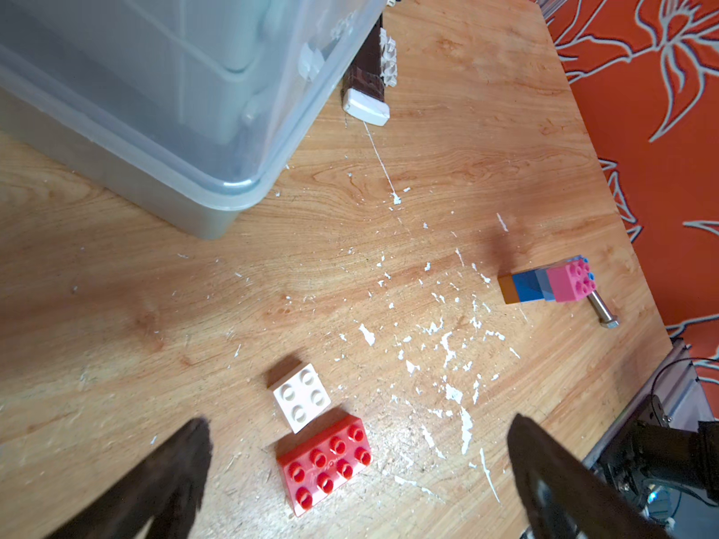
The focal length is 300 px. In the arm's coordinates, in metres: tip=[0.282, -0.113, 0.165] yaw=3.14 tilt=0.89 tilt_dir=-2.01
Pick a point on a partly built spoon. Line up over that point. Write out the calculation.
Partly built spoon: at (546, 284)
Going straight down, the gripper lands at: (260, 394)
Offset right in the image: about 0.261 m
Offset up in the image: about 0.091 m
Image right, in the arm's axes = (cos(yaw), sin(yaw)) = (cos(3.14), sin(3.14)) = (-1.000, 0.002)
Image up, in the arm's axes = (-sin(yaw), cos(yaw)) = (-0.002, -1.000)
Move = offset right * image right + offset up * image up = 0.261 * (-1.000, 0.002) + 0.091 * (-0.002, -1.000) = (-0.261, -0.090) m
Target = tip + move = (0.282, -0.113) + (-0.261, -0.090) = (0.021, -0.203) m
Distance to move = sqrt((-0.261)^2 + (-0.090)^2) = 0.276 m
Lined up already (within 0.02 m)? 0.276 >= 0.02, so no
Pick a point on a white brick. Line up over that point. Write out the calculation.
White brick: at (301, 396)
Going straight down, the gripper lands at: (260, 394)
Offset right in the image: about 0.025 m
Offset up in the image: about -0.001 m
Image right, in the arm's axes = (cos(yaw), sin(yaw)) = (cos(3.14), sin(3.14)) = (-1.000, 0.002)
Image up, in the arm's axes = (-sin(yaw), cos(yaw)) = (-0.002, -1.000)
Move = offset right * image right + offset up * image up = 0.025 * (-1.000, 0.002) + (-0.001) * (-0.002, -1.000) = (-0.025, 0.001) m
Target = tip + move = (0.282, -0.113) + (-0.025, 0.001) = (0.257, -0.112) m
Distance to move = sqrt((-0.025)^2 + 0.001^2) = 0.025 m
Lined up already (within 0.02 m)? 0.025 >= 0.02, so no
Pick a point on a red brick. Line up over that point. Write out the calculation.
Red brick: at (325, 465)
Going straight down, the gripper lands at: (260, 394)
Offset right in the image: about 0.045 m
Offset up in the image: about -0.043 m
Image right, in the arm's axes = (cos(yaw), sin(yaw)) = (cos(3.14), sin(3.14)) = (-1.000, 0.002)
Image up, in the arm's axes = (-sin(yaw), cos(yaw)) = (-0.002, -1.000)
Move = offset right * image right + offset up * image up = 0.045 * (-1.000, 0.002) + (-0.043) * (-0.002, -1.000) = (-0.045, 0.043) m
Target = tip + move = (0.282, -0.113) + (-0.045, 0.043) = (0.237, -0.070) m
Distance to move = sqrt((-0.045)^2 + 0.043^2) = 0.062 m
Lined up already (within 0.02 m)? 0.062 >= 0.02, so no
